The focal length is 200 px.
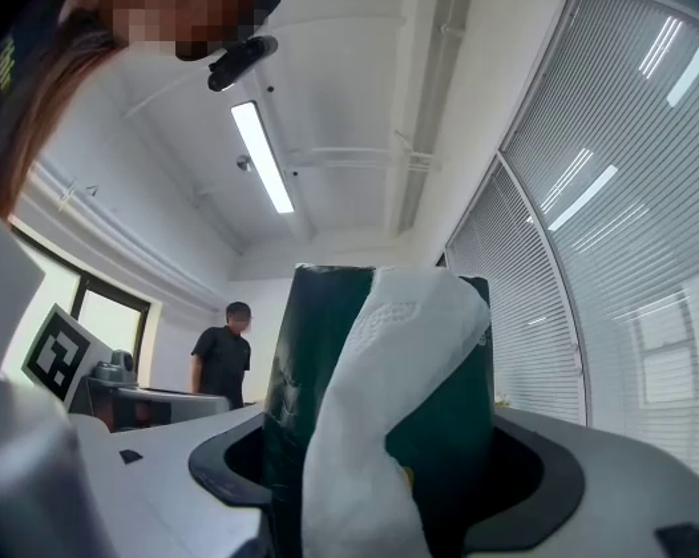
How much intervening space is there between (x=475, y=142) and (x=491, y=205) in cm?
56.8

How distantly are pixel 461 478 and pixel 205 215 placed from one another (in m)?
3.394

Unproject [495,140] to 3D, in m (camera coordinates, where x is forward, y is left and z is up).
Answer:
(0.992, -0.912, 0.952)

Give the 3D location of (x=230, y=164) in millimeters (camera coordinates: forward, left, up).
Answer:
(2110, 1418, 1364)

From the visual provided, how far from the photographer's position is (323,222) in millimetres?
3248

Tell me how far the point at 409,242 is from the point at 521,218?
2427 millimetres

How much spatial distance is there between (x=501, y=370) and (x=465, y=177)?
151.0 cm

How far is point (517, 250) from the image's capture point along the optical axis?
2.924 feet

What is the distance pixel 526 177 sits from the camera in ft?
2.535

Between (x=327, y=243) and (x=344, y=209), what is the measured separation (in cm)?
63.1

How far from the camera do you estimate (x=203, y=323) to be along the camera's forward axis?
2590mm

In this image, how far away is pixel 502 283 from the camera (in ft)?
3.347

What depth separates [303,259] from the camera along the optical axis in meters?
3.207

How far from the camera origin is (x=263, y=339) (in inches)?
104.34

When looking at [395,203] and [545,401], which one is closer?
[545,401]

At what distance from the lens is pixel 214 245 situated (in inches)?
110.67

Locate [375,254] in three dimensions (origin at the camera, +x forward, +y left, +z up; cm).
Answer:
(319.5, -40.9, 39.8)

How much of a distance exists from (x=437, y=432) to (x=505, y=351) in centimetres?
129.8

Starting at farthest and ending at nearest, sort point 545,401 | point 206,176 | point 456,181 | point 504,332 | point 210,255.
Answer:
point 210,255
point 206,176
point 456,181
point 504,332
point 545,401

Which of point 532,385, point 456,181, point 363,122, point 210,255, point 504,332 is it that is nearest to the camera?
point 532,385

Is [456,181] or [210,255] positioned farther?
[210,255]

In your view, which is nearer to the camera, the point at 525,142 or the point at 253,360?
the point at 525,142

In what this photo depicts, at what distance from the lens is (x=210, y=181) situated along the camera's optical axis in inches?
89.00
